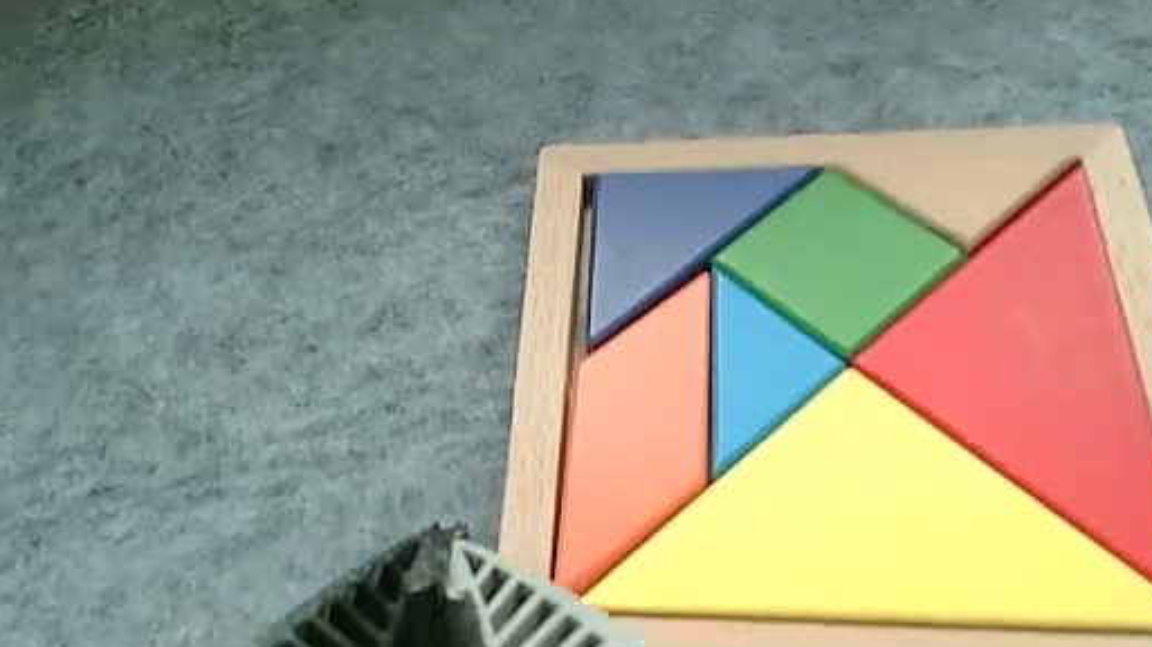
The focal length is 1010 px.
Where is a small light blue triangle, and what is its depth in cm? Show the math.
Pixel: (760, 369)
Edges: (712, 372), (838, 372)
Apparent size = 838 - 712 = 126 px
Physical size ≈ 2.3 cm
Depth = focal length × physical size / apparent size = 1010 × 2.3 / 126 = 18.4 cm
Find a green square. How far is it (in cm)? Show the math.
Pixel: (838, 254)
Edges: (776, 209), (905, 306)
Apparent size = √((905 - 776)² + (306 - 209)²) = 161 px
Physical size ≈ 3.4 cm
Depth = focal length × physical size / apparent size = 1010 × 3.4 / 161 = 21.3 cm
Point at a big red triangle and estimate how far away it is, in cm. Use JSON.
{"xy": [1027, 383], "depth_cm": 17.9}
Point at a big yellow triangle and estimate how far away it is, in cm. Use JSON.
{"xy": [883, 531], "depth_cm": 16.9}
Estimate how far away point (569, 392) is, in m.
0.199
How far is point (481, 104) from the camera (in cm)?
25.5
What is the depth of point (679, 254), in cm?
20.9
